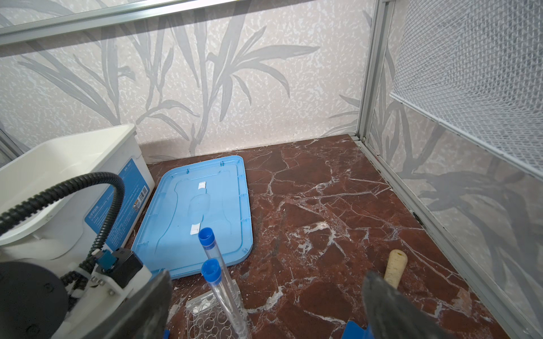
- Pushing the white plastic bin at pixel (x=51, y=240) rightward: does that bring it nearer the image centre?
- yes
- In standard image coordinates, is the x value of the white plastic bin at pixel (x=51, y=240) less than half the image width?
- yes
